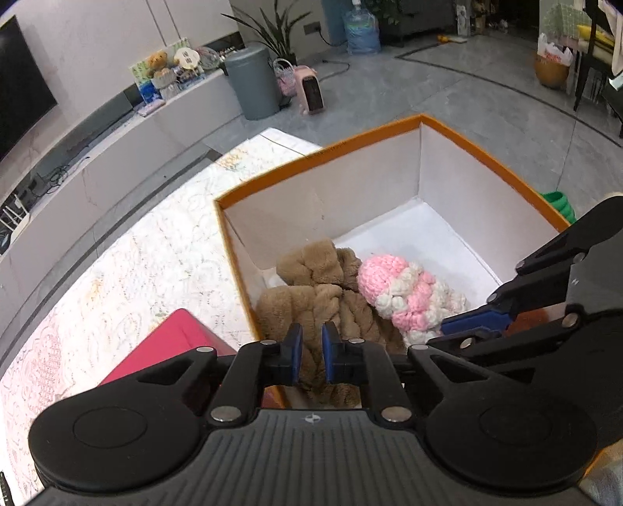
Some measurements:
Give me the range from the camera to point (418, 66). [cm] 151.1 cm
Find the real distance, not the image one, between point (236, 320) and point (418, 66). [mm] 1989 mm
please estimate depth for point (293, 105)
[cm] 141.3 cm
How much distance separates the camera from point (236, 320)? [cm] 26.6 cm
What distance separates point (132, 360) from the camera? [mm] 138 mm
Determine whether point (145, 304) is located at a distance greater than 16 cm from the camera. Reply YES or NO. YES
